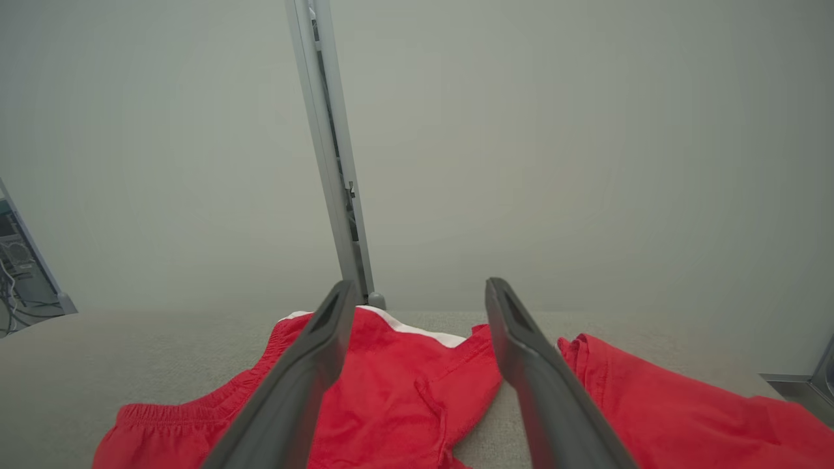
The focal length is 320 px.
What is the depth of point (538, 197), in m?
0.581
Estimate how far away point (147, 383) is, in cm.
32.1
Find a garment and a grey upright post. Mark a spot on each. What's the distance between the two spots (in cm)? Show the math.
Garment: pixel (365, 398), depth ≈ 25.5 cm
Grey upright post: pixel (332, 163), depth ≈ 63.3 cm
Difference in the image plane ≈ 32.4 cm
Depth difference = 63.3 − 25.5 = 37.8 cm
Straight-line distance = √(difference in the image plane² + depth difference²) = √(32.4² + 37.8²) = 49.8 cm
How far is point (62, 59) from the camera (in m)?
0.634
